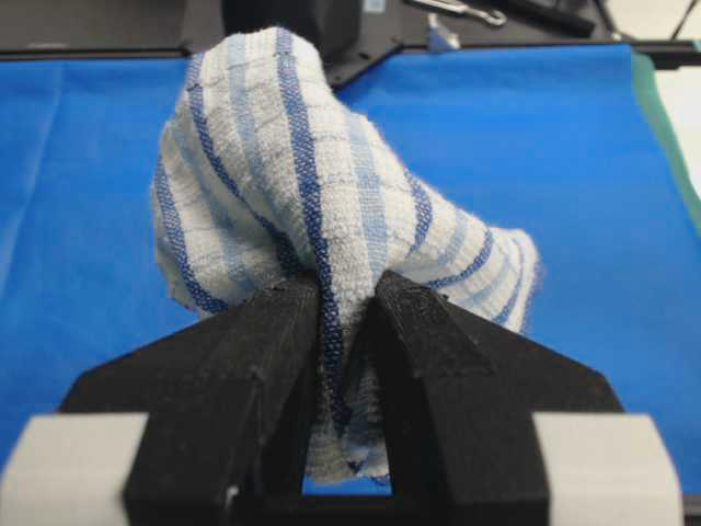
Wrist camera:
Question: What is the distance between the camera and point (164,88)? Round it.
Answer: 62 cm.

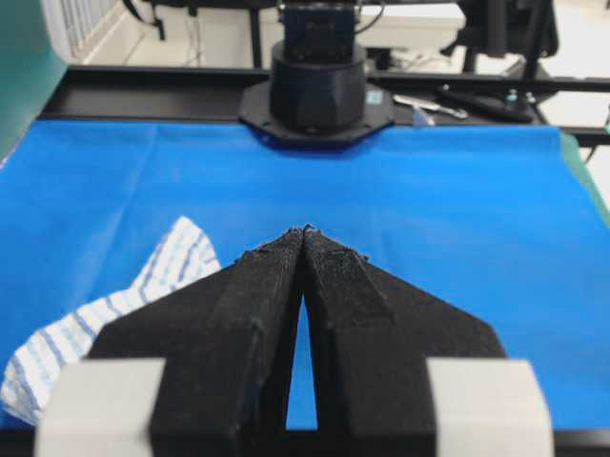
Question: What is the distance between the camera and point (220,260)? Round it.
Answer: 58 cm.

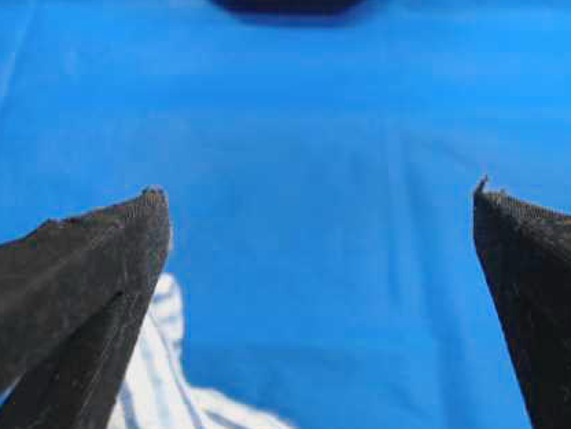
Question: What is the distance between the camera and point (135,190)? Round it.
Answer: 54 cm.

